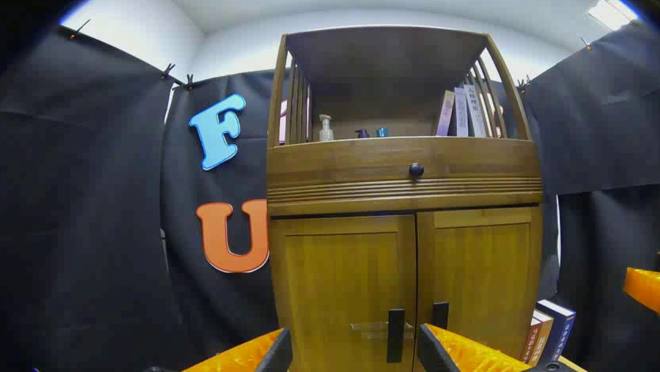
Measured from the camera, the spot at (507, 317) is 13.8in away.
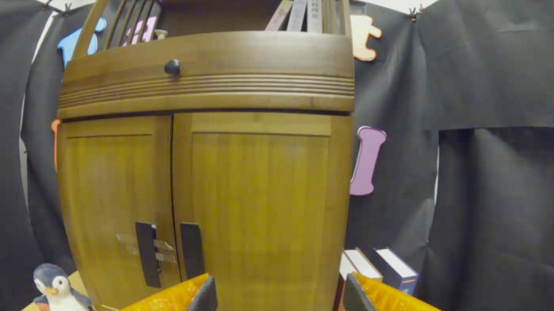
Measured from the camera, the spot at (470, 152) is 28.4in away.
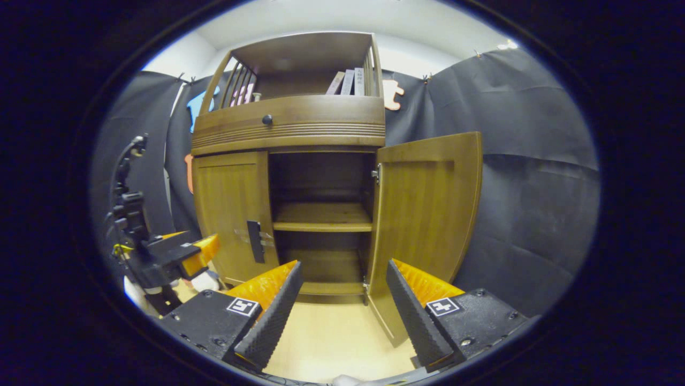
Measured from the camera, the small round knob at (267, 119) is 13.3in away.
